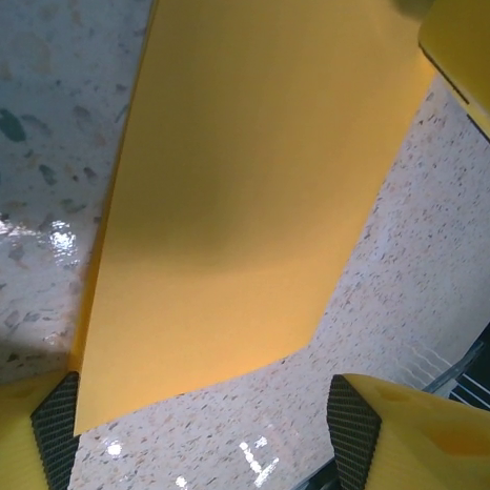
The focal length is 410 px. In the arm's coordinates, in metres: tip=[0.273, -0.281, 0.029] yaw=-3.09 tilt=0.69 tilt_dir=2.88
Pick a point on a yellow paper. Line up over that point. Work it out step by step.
Yellow paper: pixel (276, 101)
Going straight down, the gripper lands at: (160, 338)
Error right in the picture: about 0.033 m
Error up in the picture: about 0.053 m
Picture right, in the arm's axes = (cos(yaw), sin(yaw)) = (cos(-3.09), sin(-3.09)) = (-0.999, -0.052)
Picture up, in the arm's axes = (-sin(yaw), cos(yaw)) = (0.052, -0.999)
Move = error right * picture right + error up * picture up = 0.033 * (-0.999, -0.052) + 0.053 * (0.052, -0.999) = (-0.030, -0.055) m
New position = tip + move = (0.273, -0.281) + (-0.030, -0.055) = (0.243, -0.336) m
Distance to move = sqrt((-0.030)^2 + (-0.055)^2) = 0.063 m
Lined up before moving (within 0.02 m)? 0.063 >= 0.02, so no
